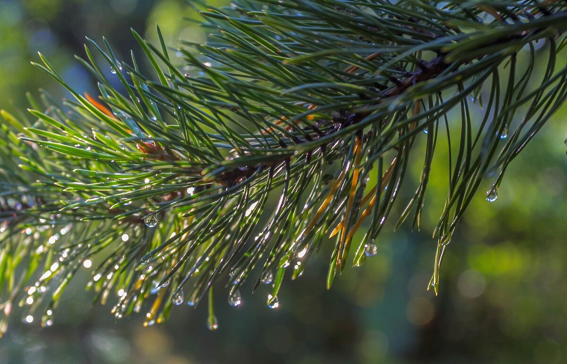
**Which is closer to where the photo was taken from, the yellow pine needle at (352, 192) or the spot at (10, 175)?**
yellow pine needle at (352, 192)

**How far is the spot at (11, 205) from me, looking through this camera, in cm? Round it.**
29

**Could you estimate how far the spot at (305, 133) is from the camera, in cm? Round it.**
22

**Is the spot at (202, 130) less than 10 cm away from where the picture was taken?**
no

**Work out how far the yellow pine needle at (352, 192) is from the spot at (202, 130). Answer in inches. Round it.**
2

